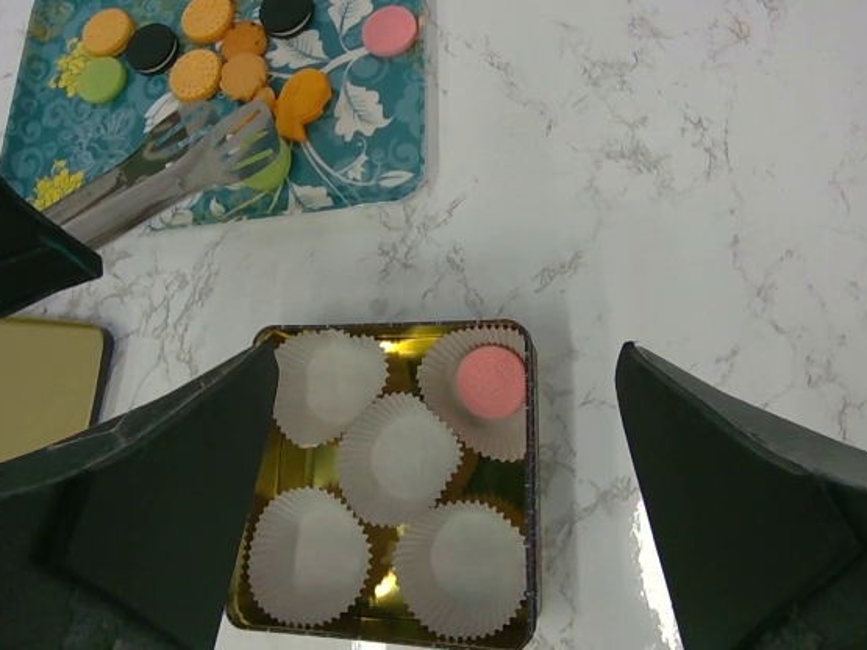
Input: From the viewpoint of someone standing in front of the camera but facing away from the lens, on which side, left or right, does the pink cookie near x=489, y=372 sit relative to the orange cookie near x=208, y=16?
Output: right
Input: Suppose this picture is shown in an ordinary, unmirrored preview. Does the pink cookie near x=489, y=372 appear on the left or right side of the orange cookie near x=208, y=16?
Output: right
